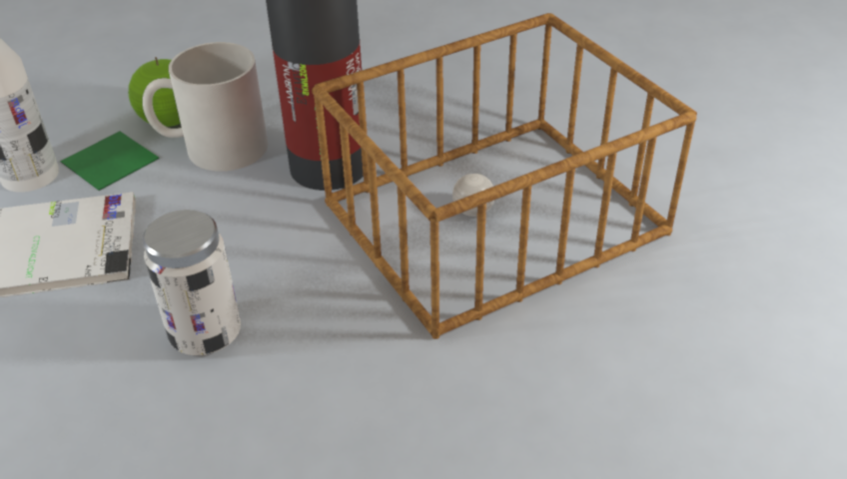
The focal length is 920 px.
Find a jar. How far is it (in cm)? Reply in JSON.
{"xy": [192, 281], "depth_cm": 75.1}
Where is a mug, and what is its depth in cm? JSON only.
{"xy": [215, 110], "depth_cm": 96.7}
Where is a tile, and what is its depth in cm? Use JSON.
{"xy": [109, 160], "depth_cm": 103.5}
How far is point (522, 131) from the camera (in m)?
1.05
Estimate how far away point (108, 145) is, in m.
1.06
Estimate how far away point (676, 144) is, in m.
1.04
